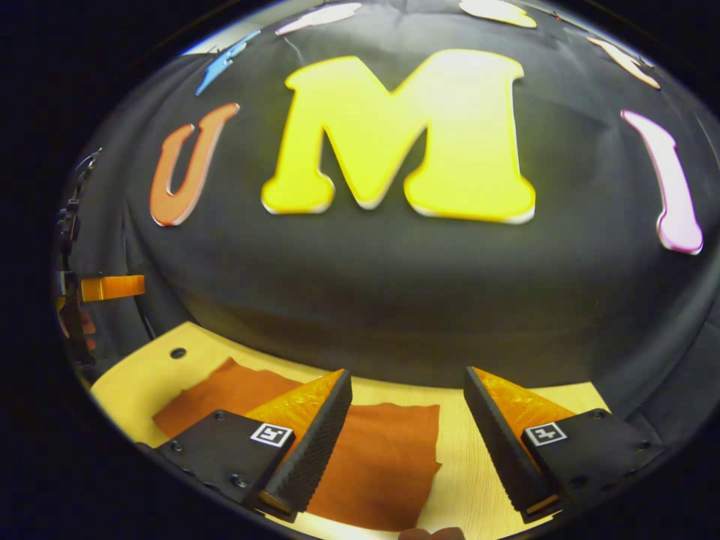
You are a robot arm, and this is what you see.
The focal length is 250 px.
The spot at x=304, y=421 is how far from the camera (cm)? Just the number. 8
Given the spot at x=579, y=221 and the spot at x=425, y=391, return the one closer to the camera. spot at x=579, y=221
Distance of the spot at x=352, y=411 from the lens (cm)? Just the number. 35
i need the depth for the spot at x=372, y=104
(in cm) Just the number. 23
